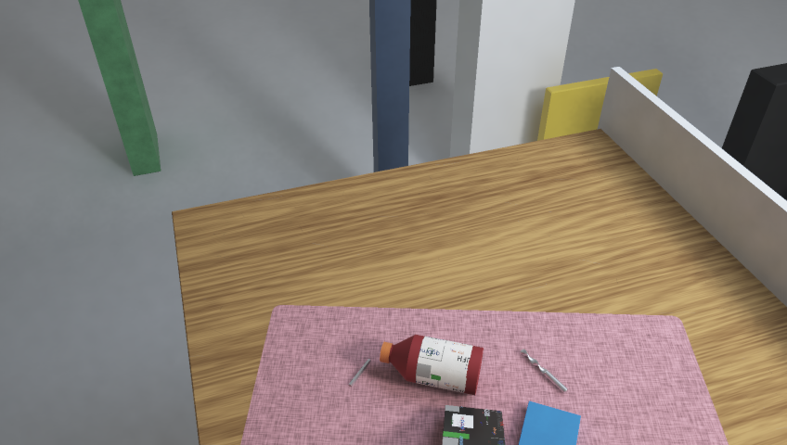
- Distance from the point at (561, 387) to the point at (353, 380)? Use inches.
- ~12.0 inches
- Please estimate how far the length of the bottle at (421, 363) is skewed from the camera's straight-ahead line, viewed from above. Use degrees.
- ~75 degrees
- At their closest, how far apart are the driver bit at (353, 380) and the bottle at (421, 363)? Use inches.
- ~1.0 inches
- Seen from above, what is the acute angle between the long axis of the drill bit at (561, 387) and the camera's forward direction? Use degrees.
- ~35 degrees
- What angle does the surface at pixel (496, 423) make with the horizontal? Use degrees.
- ~30 degrees
